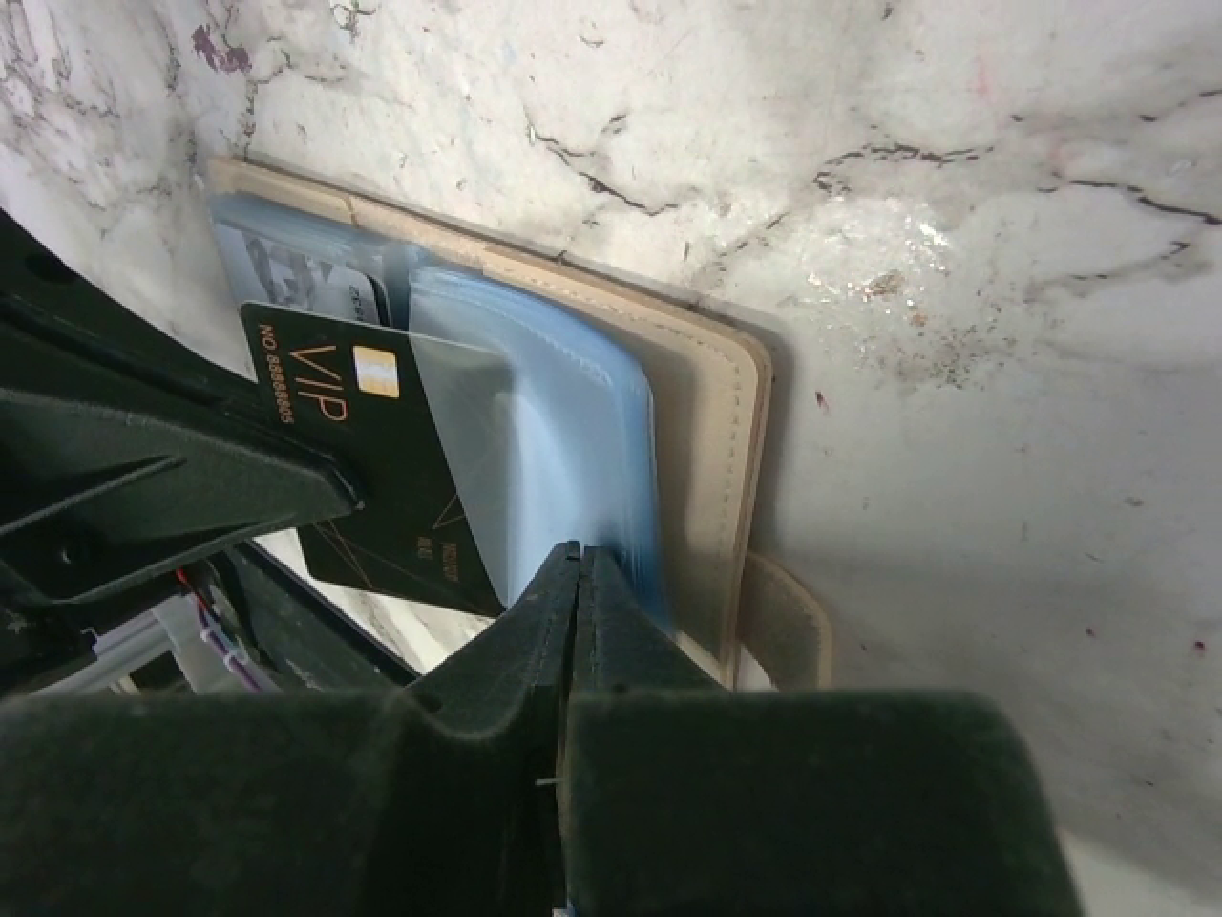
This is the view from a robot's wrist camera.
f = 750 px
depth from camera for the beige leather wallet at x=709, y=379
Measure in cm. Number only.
11.1
